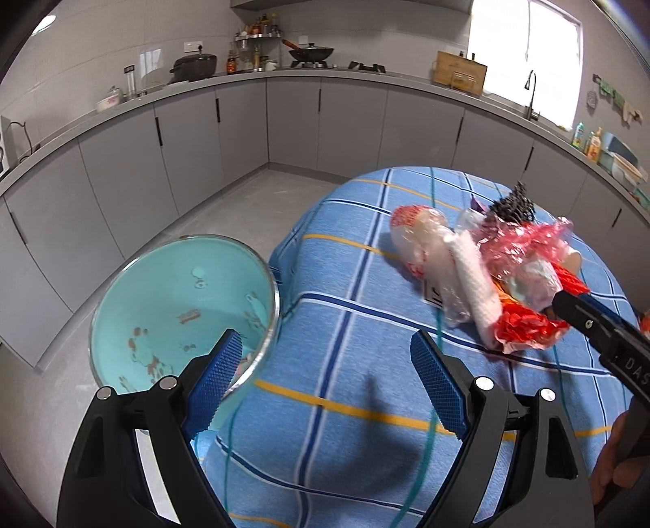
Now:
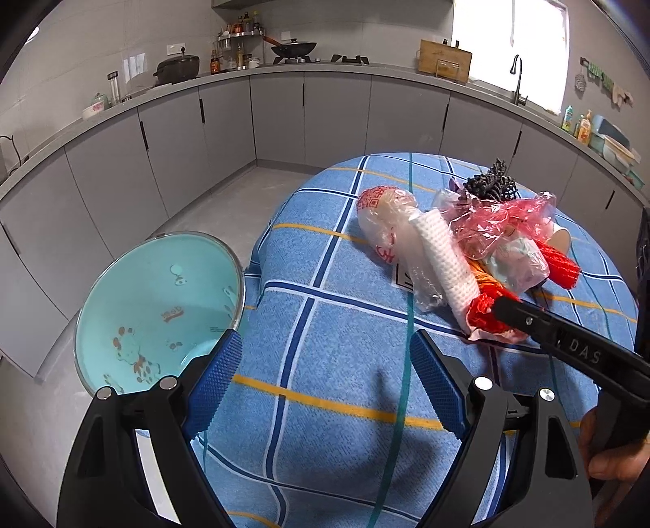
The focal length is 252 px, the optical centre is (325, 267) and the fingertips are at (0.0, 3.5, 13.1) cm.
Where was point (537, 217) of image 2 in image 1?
[555, 241]
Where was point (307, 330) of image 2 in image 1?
[346, 343]
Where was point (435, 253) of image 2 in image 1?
[467, 273]
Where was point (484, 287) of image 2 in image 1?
[506, 306]
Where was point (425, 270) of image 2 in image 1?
[456, 289]
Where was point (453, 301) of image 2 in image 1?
[478, 318]
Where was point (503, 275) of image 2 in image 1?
[521, 294]
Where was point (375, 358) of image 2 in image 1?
[410, 370]
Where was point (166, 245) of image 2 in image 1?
[190, 247]
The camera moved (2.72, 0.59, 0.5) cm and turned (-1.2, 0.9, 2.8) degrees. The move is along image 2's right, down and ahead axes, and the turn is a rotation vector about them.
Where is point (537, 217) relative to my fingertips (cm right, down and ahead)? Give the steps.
Match in image 1: (555, 241)
Lens distortion: too large to triangulate
Depth by eye ≈ 16.5 cm
Right of the camera ≈ 19.4 cm
Down from the camera ≈ -4.6 cm
Offset = (right, down, depth) - fingertips = (19.4, -4.6, 16.5) - (0.0, 3.5, 13.1) = (19.4, -8.1, 3.4) cm
Between the fingers? no
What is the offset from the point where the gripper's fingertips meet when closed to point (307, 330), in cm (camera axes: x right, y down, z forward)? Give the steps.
Match in image 1: (346, 343)
Lens distortion: small
Corrected for the turn = (346, 343) rotated by (1.2, -0.9, -2.8) degrees = (345, 336)
Disparity in x = 345 - 307 = 38 px
Pixels from centre = 345 - 325 = 20 px
Depth = (focal length * move right - pixels from centre * move ahead) / disparity = (252 * 2.72 - 20 * 0.5) / 38 = (685.44 - 10) / 38 = 675.44 / 38 = 17.8 cm
Right of the camera ≈ -1.3 cm
Down from the camera ≈ 4.6 cm
Offset = (right, down, depth) - fingertips = (-1.3, 4.6, 17.8) - (0.0, 3.5, 13.1) = (-1.3, 1.1, 4.7) cm
Between the fingers? no
